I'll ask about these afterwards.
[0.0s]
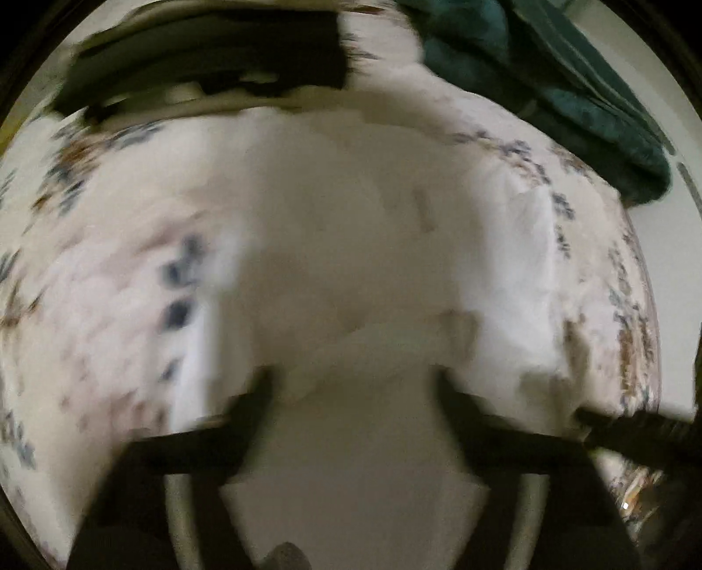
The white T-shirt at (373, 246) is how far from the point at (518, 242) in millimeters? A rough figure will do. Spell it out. One hundred sixty millimetres.
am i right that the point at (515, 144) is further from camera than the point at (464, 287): Yep.
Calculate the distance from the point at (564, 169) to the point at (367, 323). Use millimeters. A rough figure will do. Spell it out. Four hundred sixty-six millimetres.
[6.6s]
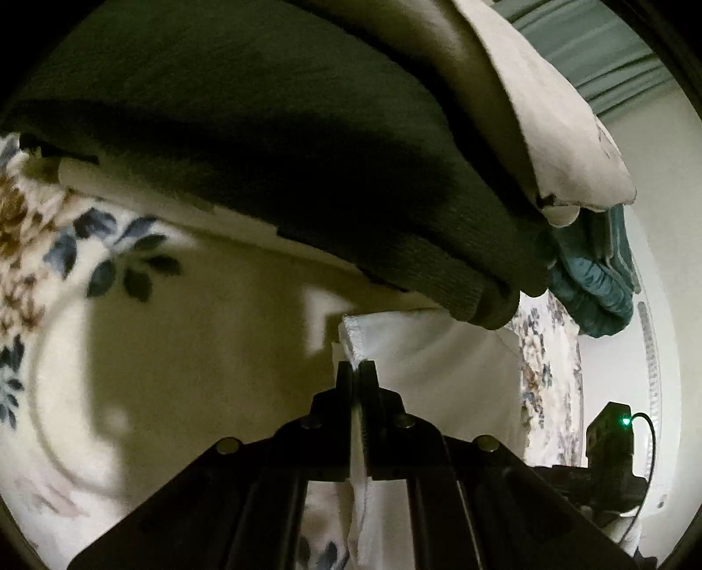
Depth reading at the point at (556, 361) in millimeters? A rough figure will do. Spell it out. Four hundred millimetres.
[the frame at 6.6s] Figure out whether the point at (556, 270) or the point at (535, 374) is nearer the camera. The point at (535, 374).
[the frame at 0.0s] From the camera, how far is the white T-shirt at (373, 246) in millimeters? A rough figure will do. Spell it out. One hundred ninety-one millimetres.
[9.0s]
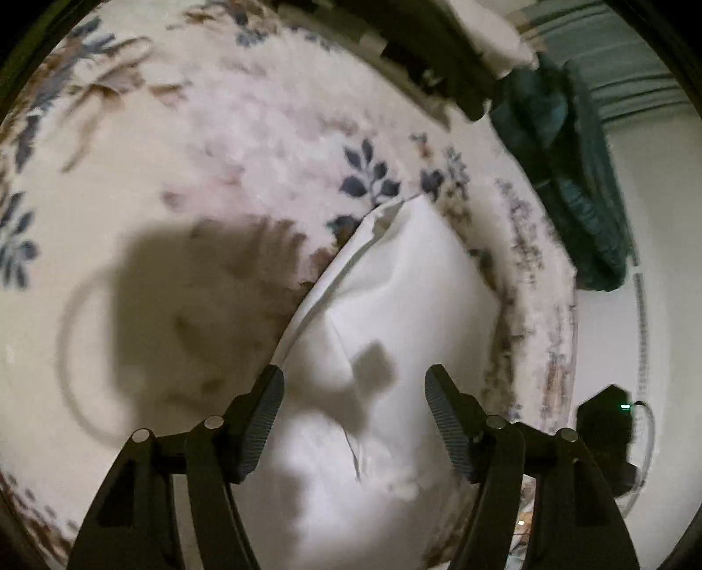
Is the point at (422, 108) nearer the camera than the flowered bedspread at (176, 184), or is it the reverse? The flowered bedspread at (176, 184).
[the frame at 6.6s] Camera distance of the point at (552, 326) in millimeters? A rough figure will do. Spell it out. Four hundred fourteen millimetres.
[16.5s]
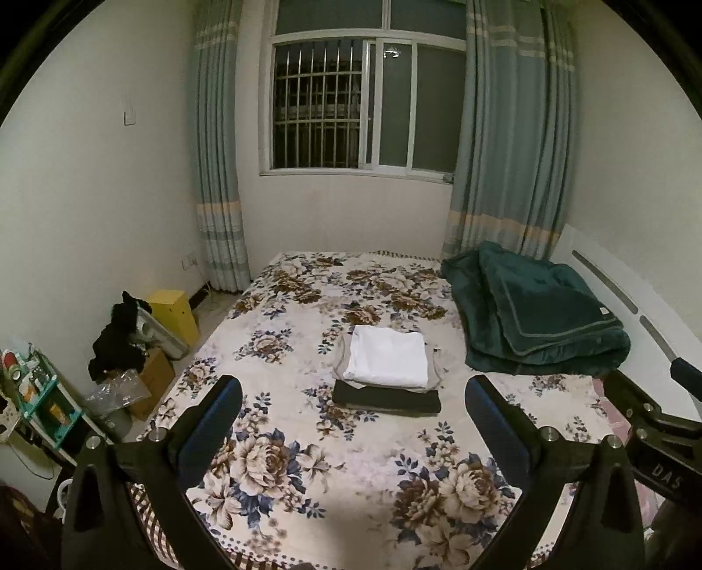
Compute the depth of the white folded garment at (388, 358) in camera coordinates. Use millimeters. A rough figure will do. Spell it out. Seven hundred fifteen millimetres.
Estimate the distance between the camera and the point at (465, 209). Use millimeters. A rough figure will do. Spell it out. One thousand four hundred sixty-seven millimetres.
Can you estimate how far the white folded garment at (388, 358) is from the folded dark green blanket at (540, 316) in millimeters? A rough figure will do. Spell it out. Five hundred fifty millimetres.
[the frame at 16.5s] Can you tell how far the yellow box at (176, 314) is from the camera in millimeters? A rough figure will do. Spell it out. One thousand three hundred fifty-two millimetres.
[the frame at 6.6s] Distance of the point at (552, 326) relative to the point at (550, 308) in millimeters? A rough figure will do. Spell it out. Forty-two millimetres.
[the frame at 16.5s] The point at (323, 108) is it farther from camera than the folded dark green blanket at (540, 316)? Yep.
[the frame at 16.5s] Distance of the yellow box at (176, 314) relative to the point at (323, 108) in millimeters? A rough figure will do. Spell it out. One thousand six hundred forty-two millimetres.
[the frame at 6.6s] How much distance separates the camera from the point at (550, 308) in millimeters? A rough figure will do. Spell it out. Four hundred thirty-six millimetres.
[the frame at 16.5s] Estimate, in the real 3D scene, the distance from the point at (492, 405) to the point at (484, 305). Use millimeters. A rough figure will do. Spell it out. Nine hundred twenty-eight millimetres.
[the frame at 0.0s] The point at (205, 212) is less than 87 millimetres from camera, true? Nope.
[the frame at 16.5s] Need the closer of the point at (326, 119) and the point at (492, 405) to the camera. The point at (492, 405).
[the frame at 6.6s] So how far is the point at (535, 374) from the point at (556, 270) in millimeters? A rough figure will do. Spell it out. Two hundred thirty-six millimetres.
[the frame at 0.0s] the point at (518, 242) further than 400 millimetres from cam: Nope.
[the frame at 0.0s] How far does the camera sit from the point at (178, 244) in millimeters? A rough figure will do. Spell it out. One hundred fifty-three millimetres.
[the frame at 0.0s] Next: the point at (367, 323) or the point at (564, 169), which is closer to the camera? The point at (367, 323).
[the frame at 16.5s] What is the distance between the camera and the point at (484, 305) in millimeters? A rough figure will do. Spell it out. Nine hundred nineteen millimetres.
